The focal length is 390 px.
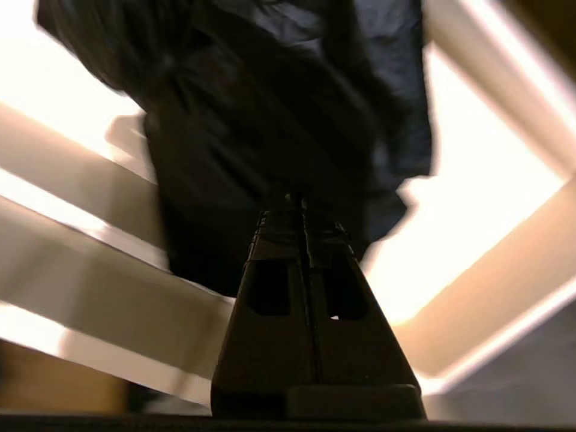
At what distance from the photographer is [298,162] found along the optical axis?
0.583ft

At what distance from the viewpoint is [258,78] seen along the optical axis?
0.160 meters

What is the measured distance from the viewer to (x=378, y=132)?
0.175 m

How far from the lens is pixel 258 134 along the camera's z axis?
0.172 m

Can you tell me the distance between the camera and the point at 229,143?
0.572 feet

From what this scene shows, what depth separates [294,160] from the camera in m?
0.177

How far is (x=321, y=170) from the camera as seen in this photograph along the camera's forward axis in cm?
18.0

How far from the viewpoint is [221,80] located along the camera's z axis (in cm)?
16.1

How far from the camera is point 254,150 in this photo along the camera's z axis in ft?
0.576
